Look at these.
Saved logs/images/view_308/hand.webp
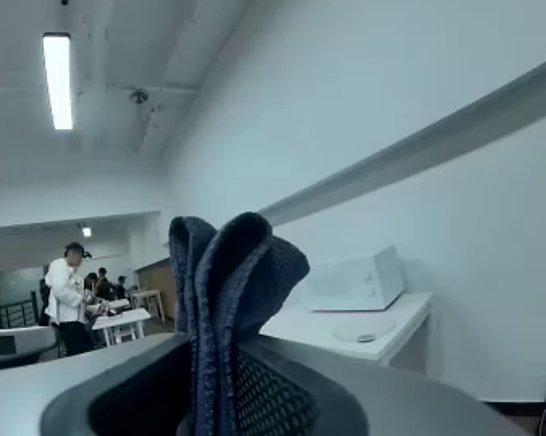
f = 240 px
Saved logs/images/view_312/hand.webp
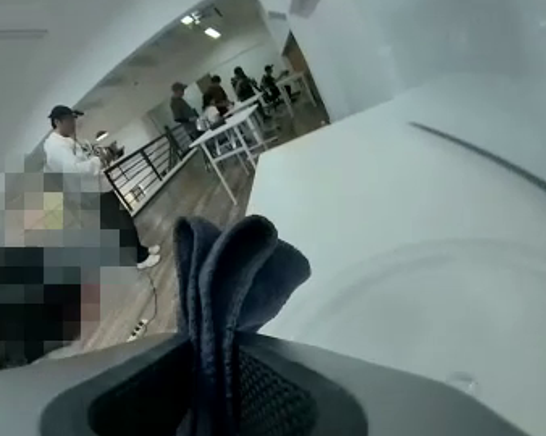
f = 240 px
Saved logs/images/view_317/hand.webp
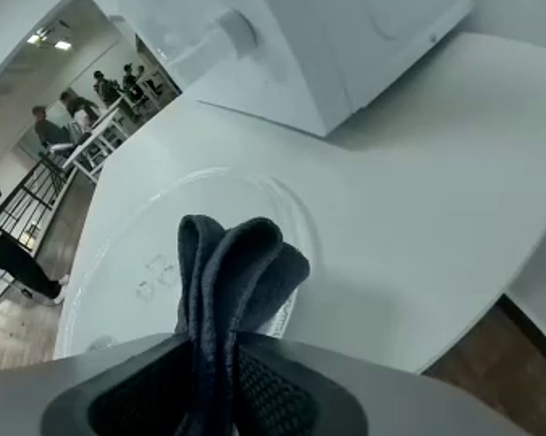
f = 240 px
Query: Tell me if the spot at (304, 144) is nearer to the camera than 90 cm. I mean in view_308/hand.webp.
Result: No
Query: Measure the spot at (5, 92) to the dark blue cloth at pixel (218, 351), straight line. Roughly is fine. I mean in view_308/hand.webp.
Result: 364 cm
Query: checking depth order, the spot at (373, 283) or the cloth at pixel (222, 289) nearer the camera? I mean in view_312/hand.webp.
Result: The cloth at pixel (222, 289)
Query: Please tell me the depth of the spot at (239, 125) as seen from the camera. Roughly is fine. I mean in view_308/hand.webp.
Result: 211 cm
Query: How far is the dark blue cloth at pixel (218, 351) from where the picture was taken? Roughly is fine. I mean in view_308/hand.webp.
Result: 9 cm
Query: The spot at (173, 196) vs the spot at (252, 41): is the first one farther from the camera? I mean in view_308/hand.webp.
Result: Yes
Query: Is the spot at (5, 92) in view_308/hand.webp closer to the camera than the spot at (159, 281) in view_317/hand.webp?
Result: No
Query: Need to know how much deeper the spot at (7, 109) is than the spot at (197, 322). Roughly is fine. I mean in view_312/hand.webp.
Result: 248 cm
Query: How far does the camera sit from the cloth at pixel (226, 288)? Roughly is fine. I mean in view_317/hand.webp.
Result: 10 cm
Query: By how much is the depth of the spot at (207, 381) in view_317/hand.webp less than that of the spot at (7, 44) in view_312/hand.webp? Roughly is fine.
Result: 159 cm
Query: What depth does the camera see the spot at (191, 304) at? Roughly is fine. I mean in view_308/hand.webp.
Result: 10 cm
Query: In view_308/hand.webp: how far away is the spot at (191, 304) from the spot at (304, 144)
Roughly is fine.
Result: 163 cm
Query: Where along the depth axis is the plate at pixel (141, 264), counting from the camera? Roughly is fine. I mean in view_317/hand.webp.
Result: 23 cm
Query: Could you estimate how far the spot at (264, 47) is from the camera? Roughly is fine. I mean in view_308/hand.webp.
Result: 173 cm
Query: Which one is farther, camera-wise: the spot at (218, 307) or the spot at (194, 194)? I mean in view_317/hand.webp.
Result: The spot at (194, 194)
